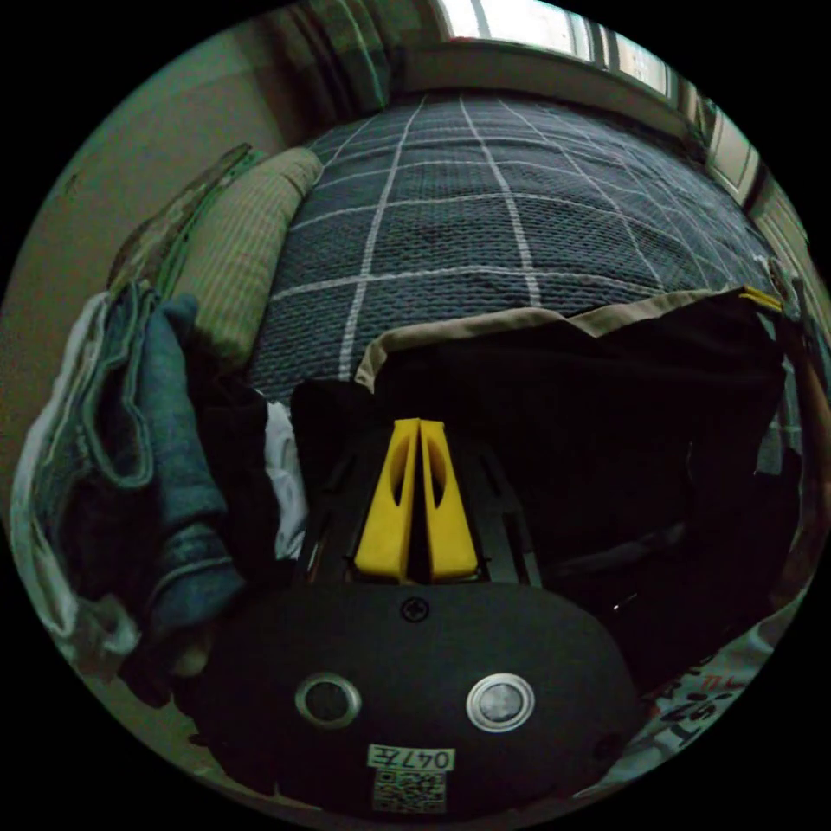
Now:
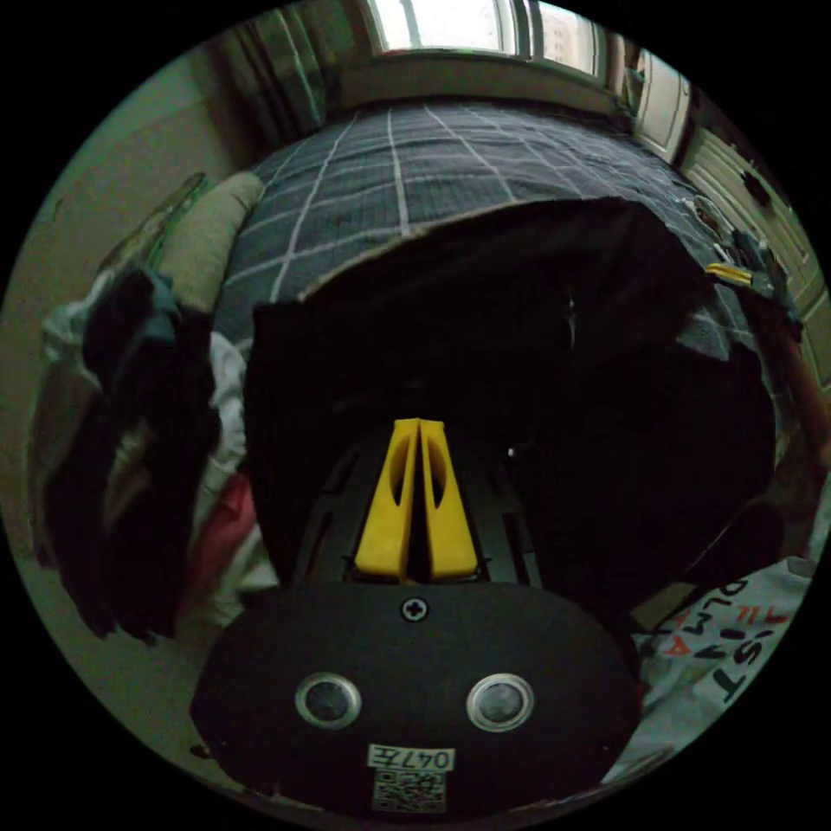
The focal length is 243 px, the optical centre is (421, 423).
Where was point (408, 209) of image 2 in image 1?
[528, 243]
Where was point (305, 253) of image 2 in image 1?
[389, 278]
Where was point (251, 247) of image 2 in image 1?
[309, 250]
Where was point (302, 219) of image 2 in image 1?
[379, 222]
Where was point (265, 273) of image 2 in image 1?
[331, 296]
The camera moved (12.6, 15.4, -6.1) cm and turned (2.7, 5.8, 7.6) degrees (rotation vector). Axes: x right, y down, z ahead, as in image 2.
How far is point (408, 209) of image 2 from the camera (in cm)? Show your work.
In image 1: (528, 243)
Lens distortion: too large to triangulate
Depth ≈ 39.4 cm
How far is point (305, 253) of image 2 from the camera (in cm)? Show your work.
In image 1: (389, 278)
Lens distortion: too large to triangulate
Depth ≈ 39.0 cm
